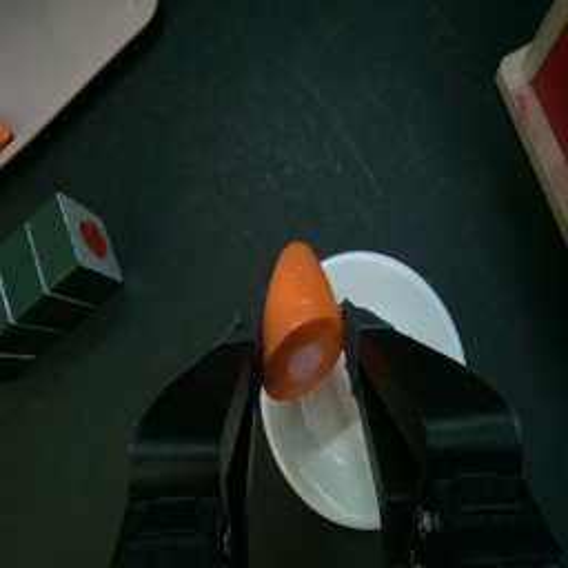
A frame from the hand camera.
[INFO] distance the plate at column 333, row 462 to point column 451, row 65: 17.0 cm
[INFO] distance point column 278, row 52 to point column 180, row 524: 20.1 cm
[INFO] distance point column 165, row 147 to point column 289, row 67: 8.4 cm
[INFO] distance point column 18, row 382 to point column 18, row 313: 4.9 cm
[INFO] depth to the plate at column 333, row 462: 16.2 cm
